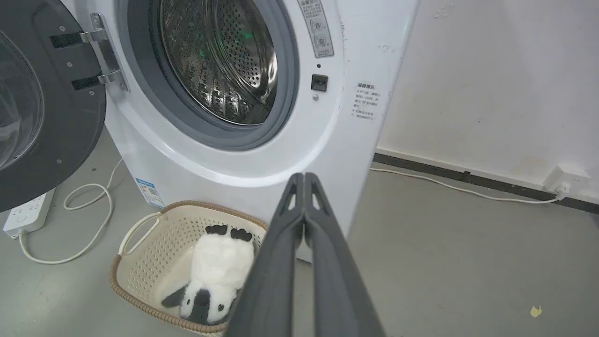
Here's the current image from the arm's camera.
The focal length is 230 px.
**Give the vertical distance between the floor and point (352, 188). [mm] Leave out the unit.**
324

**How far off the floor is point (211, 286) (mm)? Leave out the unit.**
110

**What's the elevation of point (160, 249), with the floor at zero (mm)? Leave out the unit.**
75

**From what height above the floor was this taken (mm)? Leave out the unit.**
598

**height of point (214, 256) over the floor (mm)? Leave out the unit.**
129

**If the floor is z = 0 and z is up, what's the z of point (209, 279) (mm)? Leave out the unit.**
114

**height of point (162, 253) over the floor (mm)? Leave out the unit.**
60

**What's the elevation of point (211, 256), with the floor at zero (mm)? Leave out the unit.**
129

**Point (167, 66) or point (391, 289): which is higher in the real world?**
point (167, 66)

